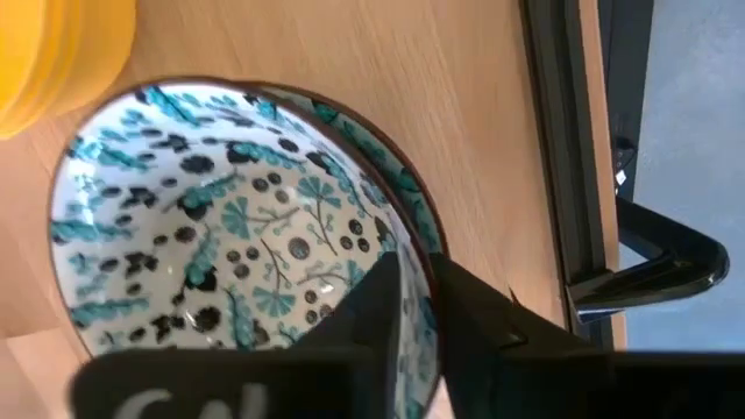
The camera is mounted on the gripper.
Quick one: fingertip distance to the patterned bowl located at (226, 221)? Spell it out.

eight centimetres

